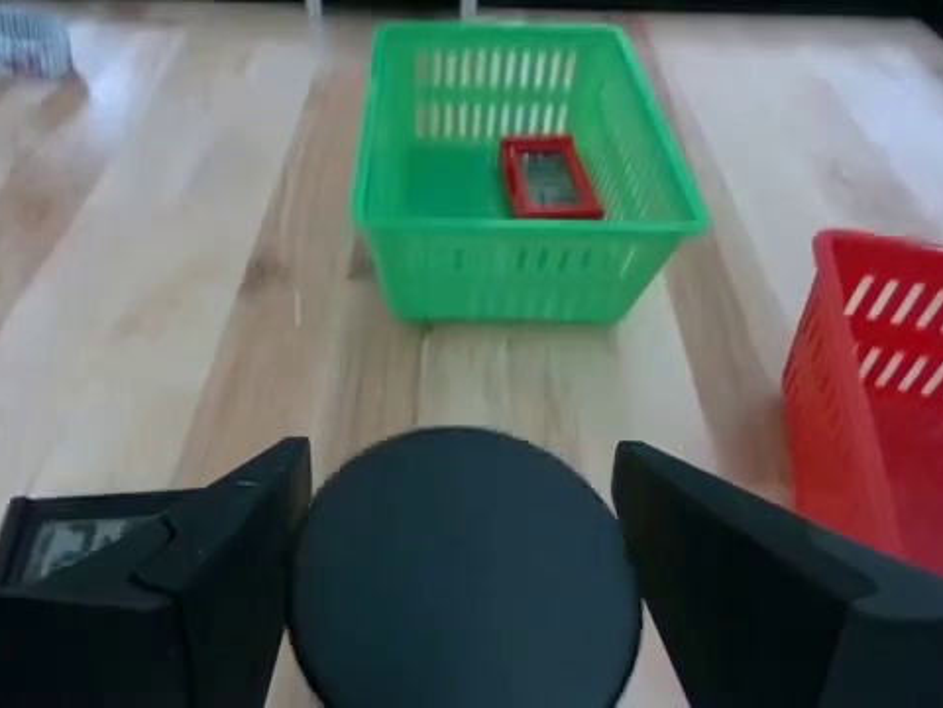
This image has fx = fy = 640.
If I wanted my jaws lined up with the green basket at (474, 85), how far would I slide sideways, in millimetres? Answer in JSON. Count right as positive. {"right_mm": 24}
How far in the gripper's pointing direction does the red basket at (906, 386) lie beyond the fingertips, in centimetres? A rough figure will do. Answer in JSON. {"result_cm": 10}
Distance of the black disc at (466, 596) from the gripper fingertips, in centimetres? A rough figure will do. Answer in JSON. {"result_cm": 3}
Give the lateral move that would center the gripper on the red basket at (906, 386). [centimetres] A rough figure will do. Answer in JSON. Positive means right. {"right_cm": 16}
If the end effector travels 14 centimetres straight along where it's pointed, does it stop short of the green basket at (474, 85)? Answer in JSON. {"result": true}
